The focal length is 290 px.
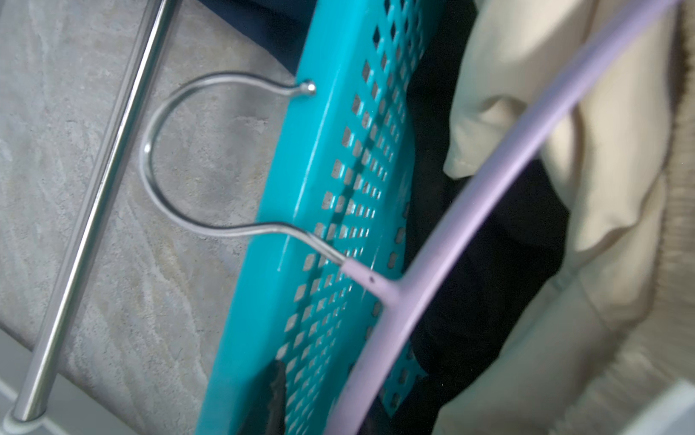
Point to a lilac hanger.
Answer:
(494, 185)

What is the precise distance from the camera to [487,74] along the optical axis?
87mm

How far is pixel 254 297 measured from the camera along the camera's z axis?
0.261ft

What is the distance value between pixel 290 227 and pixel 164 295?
175mm

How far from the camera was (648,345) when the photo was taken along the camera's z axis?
76 mm

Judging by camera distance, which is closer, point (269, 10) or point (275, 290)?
point (275, 290)

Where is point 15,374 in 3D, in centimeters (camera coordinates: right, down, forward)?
(-23.9, 10.5, 18.4)

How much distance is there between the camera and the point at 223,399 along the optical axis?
0.265 feet

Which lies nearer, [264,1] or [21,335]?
[264,1]

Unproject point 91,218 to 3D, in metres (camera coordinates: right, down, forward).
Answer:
(-0.160, 0.001, 0.163)

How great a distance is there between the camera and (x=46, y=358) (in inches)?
6.70

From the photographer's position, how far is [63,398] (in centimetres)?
18.7

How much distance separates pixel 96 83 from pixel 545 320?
300 millimetres

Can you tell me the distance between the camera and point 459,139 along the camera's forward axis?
0.103 m

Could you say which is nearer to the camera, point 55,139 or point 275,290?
point 275,290

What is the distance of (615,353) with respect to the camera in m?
0.082

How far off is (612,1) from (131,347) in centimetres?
28.9

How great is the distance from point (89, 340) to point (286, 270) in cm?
22.9
